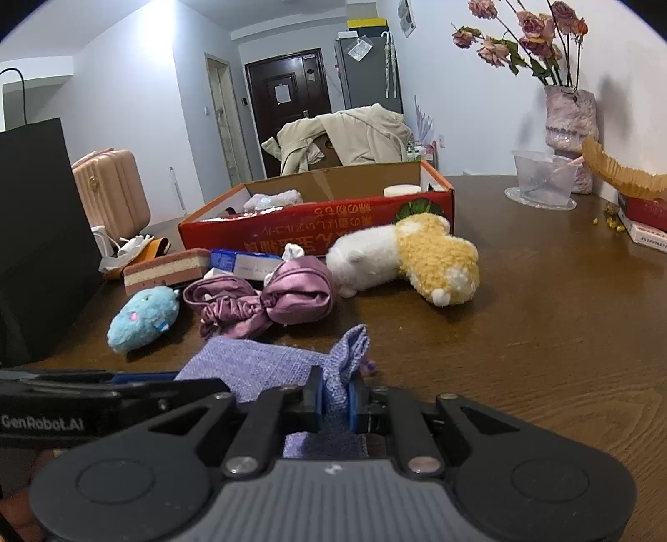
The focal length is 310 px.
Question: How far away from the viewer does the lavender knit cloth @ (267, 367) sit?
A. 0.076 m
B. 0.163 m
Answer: B.

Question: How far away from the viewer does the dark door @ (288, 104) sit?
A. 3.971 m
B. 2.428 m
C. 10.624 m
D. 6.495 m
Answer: A.

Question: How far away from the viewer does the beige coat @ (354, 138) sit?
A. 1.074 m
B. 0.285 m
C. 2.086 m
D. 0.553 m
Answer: A.

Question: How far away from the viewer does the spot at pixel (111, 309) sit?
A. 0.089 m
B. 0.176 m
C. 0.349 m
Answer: C.

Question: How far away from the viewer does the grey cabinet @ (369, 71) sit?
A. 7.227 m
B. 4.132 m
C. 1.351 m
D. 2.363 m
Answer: D.

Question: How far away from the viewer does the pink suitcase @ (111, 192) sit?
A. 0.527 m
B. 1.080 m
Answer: A.

